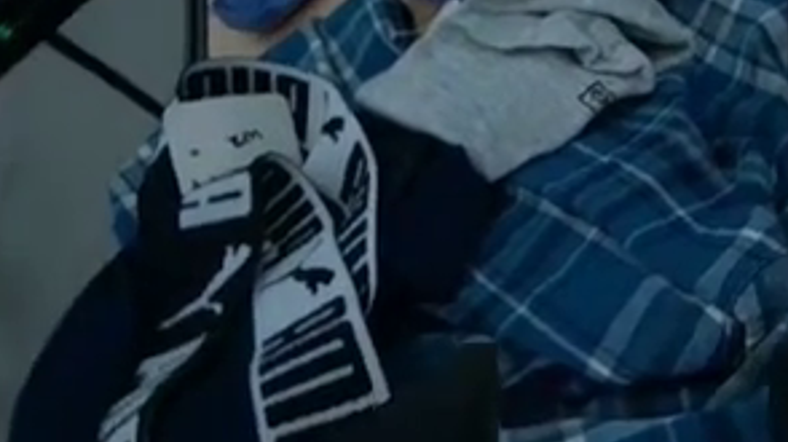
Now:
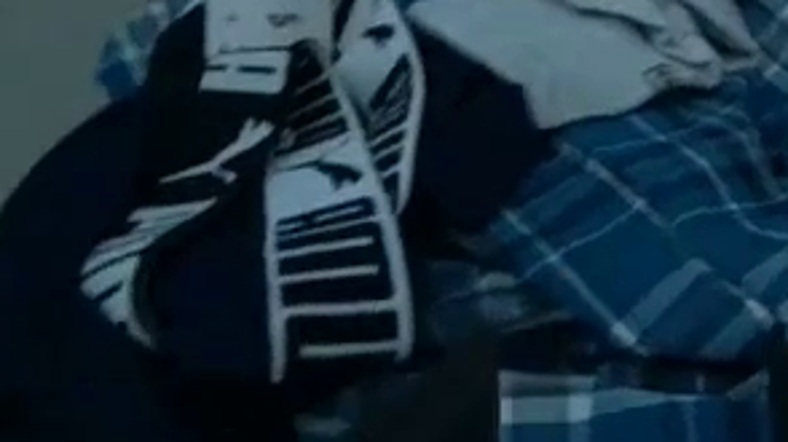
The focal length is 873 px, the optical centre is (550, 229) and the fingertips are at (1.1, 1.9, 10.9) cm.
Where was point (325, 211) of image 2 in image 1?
[304, 320]
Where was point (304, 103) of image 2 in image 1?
[279, 213]
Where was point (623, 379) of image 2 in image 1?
[611, 412]
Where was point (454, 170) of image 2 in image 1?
[415, 246]
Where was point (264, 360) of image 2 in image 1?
out of view
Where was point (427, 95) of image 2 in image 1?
[379, 178]
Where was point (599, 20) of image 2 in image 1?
[528, 56]
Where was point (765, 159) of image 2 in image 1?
[707, 153]
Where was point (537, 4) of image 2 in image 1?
[469, 55]
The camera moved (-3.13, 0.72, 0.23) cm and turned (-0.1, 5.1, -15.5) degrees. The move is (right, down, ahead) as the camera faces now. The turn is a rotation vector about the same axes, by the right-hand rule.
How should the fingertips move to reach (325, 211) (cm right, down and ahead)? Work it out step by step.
Same point in image 1: (304, 320)
Lens distortion: small
With the camera's turn undone = (304, 320) rotated by (0.1, -5.1, 15.5) degrees = (203, 239)
Parallax in x = 203 - 325 = -122 px
Pixels from centre = 203 - 550 = -347 px
Depth = (focal length * move right - pixels from centre * move ahead) / parallax = (873 * (-3.13) - (-347) * 0.23) / (-122) = (-2732.49 - (-79.81)) / (-122) = -2652.68 / (-122) = 21.7 cm
Right of the camera = (x - centre x) * depth / focal length = (325 - 550) * 21.7 / 873 = -5.6 cm
Down from the camera = (y - centre y) * depth / focal length = (211 - 229) * 21.7 / 873 = -0.4 cm
Offset = (right, down, depth) - fingertips = (-5.6, -0.4, 21.7) - (1.1, 1.9, 10.9) = (-6.7, -2.3, 10.8) cm
If I closed now, would that point be between the fingertips? no
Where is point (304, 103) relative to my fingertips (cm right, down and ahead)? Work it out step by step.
Same point in image 1: (279, 213)
Lens distortion: small
With the camera's turn undone = (279, 213) rotated by (0.1, -5.1, 15.5) degrees = (207, 126)
Parallax in x = 207 - 304 = -97 px
Pixels from centre = 207 - 550 = -343 px
Depth = (focal length * move right - pixels from centre * move ahead) / parallax = (873 * (-3.13) - (-343) * 0.23) / (-97) = (-2732.49 - (-78.89)) / (-97) = -2653.6 / (-97) = 27.4 cm
Right of the camera = (x - centre x) * depth / focal length = (304 - 550) * 27.4 / 873 = -7.7 cm
Down from the camera = (y - centre y) * depth / focal length = (103 - 229) * 27.4 / 873 = -4.0 cm
Offset = (right, down, depth) - fingertips = (-7.7, -4.0, 27.4) - (1.1, 1.9, 10.9) = (-8.8, -5.9, 16.5) cm
If I closed now, would that point be between the fingertips? no
